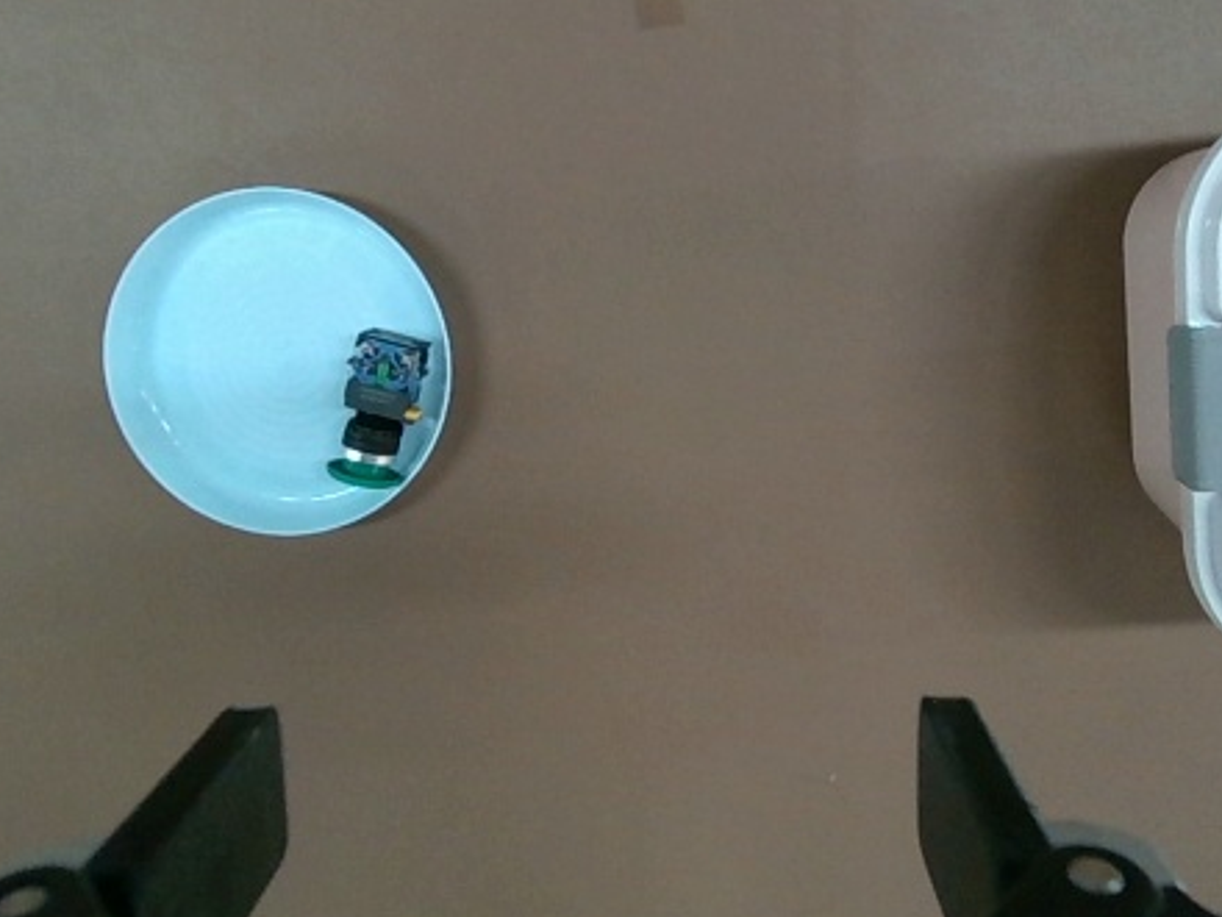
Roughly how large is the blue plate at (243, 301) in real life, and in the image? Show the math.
Actual size ≈ 18.5 cm
Edge pixels: (104, 362), (451, 362)
Size in pixels = 451 - 104 = 347 px
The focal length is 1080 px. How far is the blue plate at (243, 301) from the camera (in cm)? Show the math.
Distance from the camera = focal length × actual size / size in pixels = 1080 × 18.5 / 347 = 57.6 cm
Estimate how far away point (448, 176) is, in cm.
56.3
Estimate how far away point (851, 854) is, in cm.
60.0
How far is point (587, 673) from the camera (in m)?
0.59
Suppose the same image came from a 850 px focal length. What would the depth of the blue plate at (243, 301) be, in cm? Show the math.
Distance from the camera = focal length × actual size / size in pixels = 850 × 18.5 / 347 = 45.3 cm
